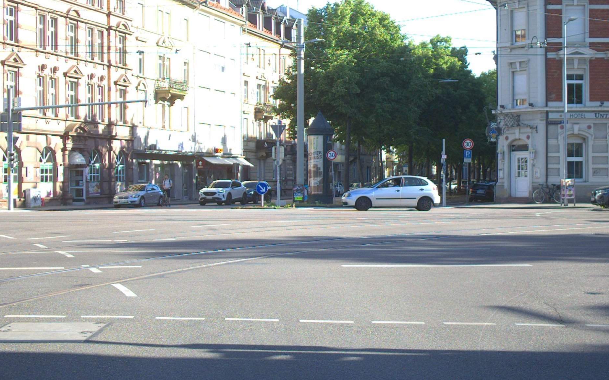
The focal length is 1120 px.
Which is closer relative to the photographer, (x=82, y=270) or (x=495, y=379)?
(x=495, y=379)

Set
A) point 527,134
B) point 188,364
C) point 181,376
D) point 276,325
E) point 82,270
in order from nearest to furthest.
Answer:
point 181,376
point 188,364
point 276,325
point 82,270
point 527,134

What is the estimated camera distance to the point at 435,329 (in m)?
10.5

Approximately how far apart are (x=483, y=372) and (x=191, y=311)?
3966 millimetres

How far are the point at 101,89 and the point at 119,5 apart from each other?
6.00 meters

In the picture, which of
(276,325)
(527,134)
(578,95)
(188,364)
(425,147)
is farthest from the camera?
(425,147)

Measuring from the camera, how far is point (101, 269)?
16.1m

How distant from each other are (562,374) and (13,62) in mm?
55805

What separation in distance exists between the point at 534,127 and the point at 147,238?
38.0 metres

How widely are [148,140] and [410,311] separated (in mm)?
66614

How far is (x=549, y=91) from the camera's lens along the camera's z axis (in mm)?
57628

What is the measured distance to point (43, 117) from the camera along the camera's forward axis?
63.8m

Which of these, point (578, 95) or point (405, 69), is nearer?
point (578, 95)

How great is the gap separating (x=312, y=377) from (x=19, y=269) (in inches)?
360

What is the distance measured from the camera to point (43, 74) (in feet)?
209

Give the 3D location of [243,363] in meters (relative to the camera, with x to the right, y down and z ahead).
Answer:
(-0.47, 1.32, 8.56)

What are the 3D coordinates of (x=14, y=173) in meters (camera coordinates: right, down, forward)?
(-15.89, -0.90, 61.43)

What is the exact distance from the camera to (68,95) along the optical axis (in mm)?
67110

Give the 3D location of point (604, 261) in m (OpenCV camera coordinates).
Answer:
(4.85, 1.15, 18.15)

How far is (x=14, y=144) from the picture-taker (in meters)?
60.8

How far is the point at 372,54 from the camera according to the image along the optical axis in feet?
236

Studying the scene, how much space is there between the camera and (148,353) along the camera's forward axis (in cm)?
886

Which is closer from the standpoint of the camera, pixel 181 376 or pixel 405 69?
pixel 181 376
